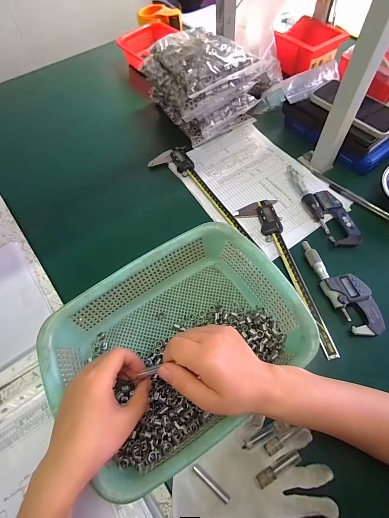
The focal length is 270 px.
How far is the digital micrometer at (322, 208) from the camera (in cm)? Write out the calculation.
Edge pixels: (291, 165), (350, 247)
Real size: about 18.2 cm
Size in pixels = sqrt((350 - 291)^2 + (247 - 165)^2) = 101 px
Depth = focal length * real size / size in pixels = 270 * 18.2 / 101 = 48.7 cm
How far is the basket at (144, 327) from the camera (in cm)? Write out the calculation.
Edge pixels: (51, 412), (274, 264)
Real size: about 34.6 cm
Size in pixels = sqrt((274 - 51)^2 + (412 - 264)^2) = 268 px
Depth = focal length * real size / size in pixels = 270 * 34.6 / 268 = 34.9 cm
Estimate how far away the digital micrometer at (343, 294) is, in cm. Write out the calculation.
Edge pixels: (306, 241), (375, 336)
Real size: about 18.0 cm
Size in pixels = sqrt((375 - 306)^2 + (336 - 241)^2) = 117 px
Depth = focal length * real size / size in pixels = 270 * 18.0 / 117 = 41.5 cm
